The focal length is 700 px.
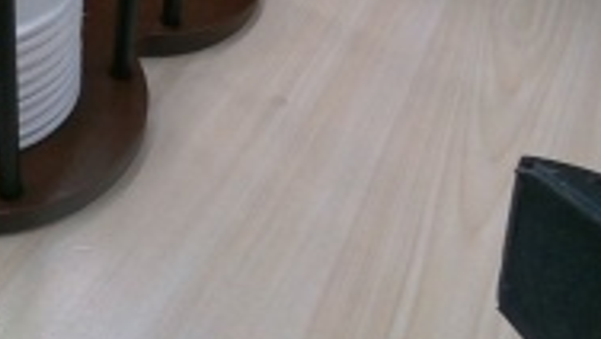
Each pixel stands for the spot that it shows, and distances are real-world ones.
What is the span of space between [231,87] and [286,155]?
0.038m

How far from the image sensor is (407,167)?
0.258 metres

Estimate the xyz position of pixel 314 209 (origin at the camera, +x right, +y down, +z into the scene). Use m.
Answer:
(0.004, 0.013, 0.235)

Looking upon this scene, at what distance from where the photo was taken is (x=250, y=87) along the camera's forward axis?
0.268 metres

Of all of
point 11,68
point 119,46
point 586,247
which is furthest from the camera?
point 119,46

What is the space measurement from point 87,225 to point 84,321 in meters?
0.033

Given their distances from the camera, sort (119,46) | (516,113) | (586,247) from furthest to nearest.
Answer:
(516,113) > (119,46) > (586,247)

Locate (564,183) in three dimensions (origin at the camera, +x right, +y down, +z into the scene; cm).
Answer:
(3.2, 0.2, 9.3)

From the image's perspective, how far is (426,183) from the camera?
0.255 meters

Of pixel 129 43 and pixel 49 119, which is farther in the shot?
pixel 129 43

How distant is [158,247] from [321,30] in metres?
0.136

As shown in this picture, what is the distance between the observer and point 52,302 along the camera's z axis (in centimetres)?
18.7

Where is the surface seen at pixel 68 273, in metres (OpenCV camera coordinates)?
(-0.067, 0.030, 0.194)

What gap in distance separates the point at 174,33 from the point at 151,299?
111 mm

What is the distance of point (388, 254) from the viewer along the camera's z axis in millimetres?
229

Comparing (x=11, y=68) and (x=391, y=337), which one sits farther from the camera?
(x=391, y=337)

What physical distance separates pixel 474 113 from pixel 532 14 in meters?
0.088

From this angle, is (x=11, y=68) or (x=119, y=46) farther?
(x=119, y=46)

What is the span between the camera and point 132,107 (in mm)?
230

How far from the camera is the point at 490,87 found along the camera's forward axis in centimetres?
30.2

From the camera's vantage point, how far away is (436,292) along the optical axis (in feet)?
0.736

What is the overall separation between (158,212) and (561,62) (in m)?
0.200

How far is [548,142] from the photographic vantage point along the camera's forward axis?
11.25 inches
